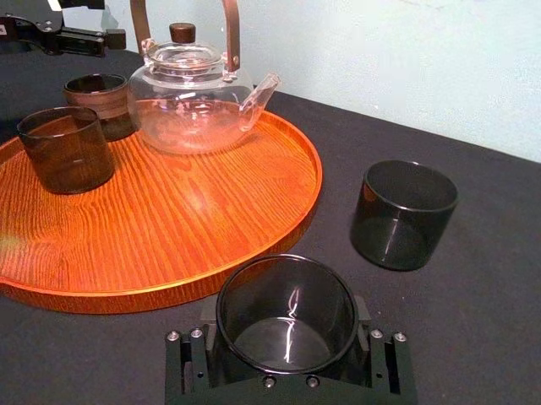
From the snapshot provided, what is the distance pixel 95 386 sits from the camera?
179mm

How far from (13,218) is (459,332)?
35.6cm

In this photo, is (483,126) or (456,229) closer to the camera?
(456,229)

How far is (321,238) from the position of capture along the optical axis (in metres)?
0.282

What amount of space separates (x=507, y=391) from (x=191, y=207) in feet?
0.844

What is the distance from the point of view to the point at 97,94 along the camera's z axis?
35.3cm

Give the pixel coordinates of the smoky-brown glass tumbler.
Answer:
(287, 297)

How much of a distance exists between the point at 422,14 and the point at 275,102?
0.231 meters

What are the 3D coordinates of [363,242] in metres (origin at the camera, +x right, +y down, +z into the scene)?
(0.071, 0.028, 0.261)

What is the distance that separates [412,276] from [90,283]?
23.2 centimetres

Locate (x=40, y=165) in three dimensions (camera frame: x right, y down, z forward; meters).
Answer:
(-0.201, -0.036, 0.286)

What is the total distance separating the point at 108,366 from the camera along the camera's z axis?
0.188 m

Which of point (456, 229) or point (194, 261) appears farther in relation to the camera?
point (456, 229)

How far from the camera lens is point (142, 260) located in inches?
9.78

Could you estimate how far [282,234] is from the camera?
25.8 centimetres

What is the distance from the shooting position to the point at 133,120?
367 millimetres

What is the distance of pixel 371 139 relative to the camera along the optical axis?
432mm
